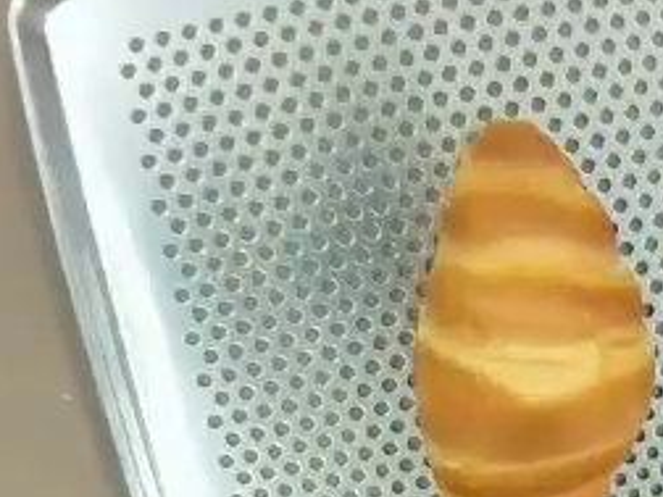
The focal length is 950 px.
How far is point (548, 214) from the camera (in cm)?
24.9
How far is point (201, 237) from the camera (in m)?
0.283
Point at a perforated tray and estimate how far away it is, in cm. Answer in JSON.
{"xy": [259, 93], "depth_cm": 26.9}
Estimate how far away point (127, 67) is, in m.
0.266
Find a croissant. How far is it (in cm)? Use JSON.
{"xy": [532, 361], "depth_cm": 24.8}
